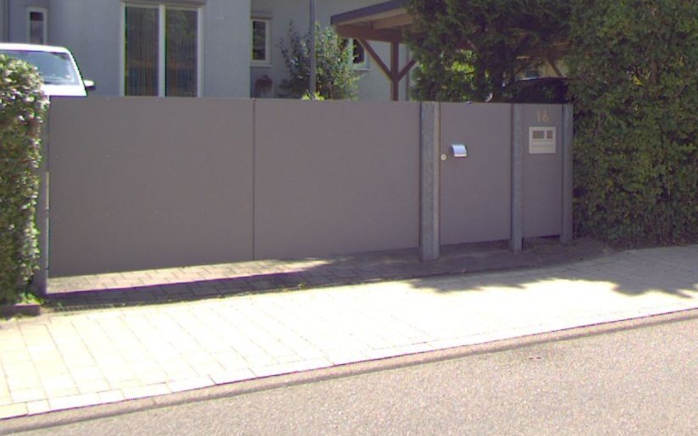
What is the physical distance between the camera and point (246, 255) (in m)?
7.79

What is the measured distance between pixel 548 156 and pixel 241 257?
3404 millimetres

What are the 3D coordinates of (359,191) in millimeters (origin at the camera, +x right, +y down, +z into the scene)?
(111, -242, 7913)

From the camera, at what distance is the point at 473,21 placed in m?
10.6

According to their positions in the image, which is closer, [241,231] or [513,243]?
[241,231]

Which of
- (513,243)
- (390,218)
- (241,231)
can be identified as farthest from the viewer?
(513,243)

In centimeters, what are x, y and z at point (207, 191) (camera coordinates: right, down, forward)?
(-118, -23, 726)

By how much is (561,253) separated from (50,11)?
22.3ft

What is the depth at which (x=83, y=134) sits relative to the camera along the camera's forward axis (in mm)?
2203

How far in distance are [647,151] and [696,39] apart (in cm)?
130

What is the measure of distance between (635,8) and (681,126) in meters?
1.55

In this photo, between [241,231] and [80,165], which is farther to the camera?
[241,231]

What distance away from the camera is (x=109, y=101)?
87.2 inches

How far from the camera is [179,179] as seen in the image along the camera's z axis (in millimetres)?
7148

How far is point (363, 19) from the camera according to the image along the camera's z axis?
51.6ft

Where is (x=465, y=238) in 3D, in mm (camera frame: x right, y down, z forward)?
(1239, 207, 8792)

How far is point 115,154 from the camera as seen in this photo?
88.3 inches

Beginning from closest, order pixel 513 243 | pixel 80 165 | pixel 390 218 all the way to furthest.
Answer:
pixel 80 165 → pixel 390 218 → pixel 513 243

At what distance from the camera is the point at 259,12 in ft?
72.6

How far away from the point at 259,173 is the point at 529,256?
9.28ft

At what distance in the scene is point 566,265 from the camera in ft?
25.4

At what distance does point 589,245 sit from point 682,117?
170cm

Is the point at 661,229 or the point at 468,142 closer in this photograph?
the point at 468,142
